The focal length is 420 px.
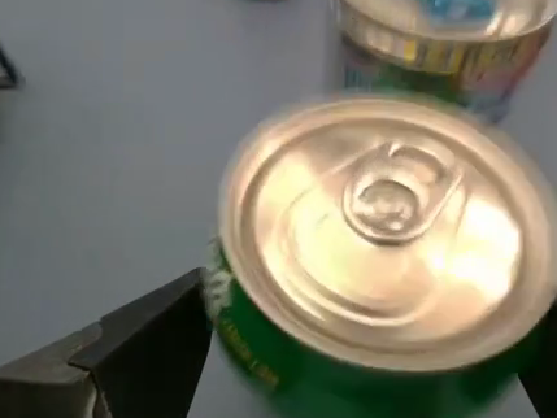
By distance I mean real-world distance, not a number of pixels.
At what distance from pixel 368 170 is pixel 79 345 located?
0.056 m

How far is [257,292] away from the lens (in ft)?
0.222

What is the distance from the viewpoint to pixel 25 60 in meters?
0.280

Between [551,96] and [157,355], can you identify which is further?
[551,96]

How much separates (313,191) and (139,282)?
0.137 meters

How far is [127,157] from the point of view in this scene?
234 millimetres

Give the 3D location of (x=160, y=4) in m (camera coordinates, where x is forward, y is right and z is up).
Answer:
(0.324, -0.088, 0.153)

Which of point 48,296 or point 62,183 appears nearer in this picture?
point 48,296

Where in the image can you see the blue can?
[447,36]

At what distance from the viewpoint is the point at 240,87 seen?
0.269 metres

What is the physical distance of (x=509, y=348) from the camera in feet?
0.208

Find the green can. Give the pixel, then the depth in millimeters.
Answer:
(388,290), 66 millimeters

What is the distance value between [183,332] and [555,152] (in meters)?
0.247

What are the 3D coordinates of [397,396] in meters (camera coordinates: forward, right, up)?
(0.064, 0.019, -0.030)

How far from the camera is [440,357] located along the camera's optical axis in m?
0.061

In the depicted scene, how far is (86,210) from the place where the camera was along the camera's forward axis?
8.36 inches

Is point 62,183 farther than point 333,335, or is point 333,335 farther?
point 62,183

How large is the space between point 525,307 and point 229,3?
12.80 inches

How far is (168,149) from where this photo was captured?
9.34 inches
